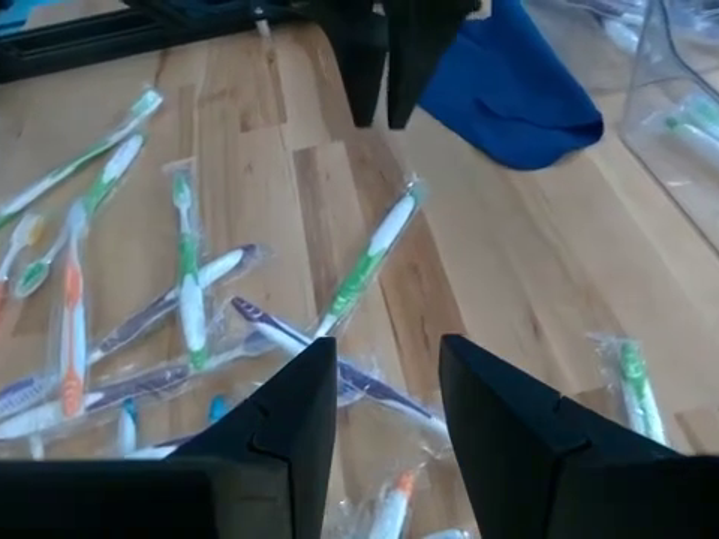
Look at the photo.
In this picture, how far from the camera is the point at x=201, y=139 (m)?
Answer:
0.431m from the camera.
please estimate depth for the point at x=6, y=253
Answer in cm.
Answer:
The camera is 36.3cm from the point at x=6, y=253.
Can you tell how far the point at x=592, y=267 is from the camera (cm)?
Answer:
31.1cm or so.
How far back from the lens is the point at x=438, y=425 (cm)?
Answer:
About 24.3cm from the camera.
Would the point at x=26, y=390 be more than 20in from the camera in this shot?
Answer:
No.
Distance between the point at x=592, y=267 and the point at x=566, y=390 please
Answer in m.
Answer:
It comes to 0.088m.
